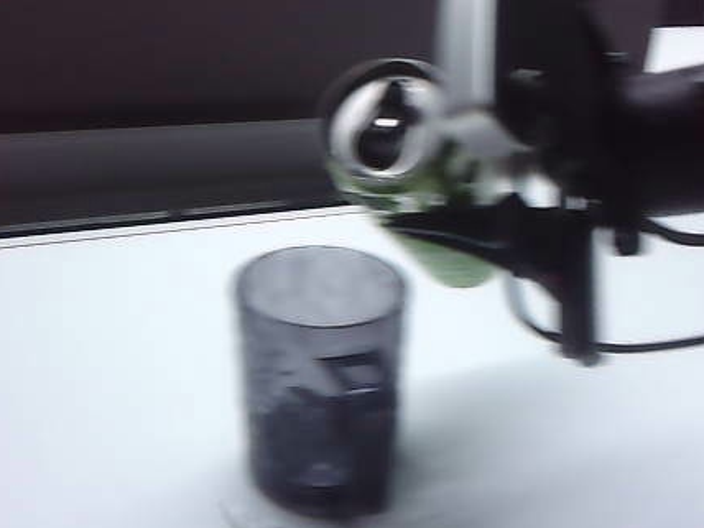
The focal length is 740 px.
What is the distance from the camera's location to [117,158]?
65.5 cm

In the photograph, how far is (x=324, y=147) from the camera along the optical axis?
302 mm

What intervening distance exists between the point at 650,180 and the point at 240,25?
1.583ft

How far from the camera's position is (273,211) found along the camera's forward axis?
2.122 ft

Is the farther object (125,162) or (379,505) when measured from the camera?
(125,162)

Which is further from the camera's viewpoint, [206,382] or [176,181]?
[176,181]

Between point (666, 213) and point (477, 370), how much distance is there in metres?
0.176

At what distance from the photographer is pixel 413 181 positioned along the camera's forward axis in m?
0.285

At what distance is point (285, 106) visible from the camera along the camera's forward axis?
2.361 feet

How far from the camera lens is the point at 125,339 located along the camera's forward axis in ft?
1.489

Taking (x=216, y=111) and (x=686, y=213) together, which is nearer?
(x=686, y=213)

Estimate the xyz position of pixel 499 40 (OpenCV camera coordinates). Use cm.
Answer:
(4.6, -7.0, 23.2)

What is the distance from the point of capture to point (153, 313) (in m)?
0.484

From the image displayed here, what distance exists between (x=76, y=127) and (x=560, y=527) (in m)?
0.529

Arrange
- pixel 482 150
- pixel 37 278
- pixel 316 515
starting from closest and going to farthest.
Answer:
pixel 482 150 < pixel 316 515 < pixel 37 278

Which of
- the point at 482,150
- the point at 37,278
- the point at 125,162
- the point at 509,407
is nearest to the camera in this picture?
the point at 482,150

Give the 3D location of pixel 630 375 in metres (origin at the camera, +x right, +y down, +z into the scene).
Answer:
(0.163, 0.065, 0.435)

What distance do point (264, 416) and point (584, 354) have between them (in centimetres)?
13.4

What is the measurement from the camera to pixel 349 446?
310mm

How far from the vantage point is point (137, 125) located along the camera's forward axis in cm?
67.7

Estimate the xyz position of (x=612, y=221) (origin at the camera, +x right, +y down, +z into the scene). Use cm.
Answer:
(10.1, -1.7, 28.7)

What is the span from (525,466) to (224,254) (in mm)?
293

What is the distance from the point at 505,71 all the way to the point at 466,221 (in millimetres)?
83
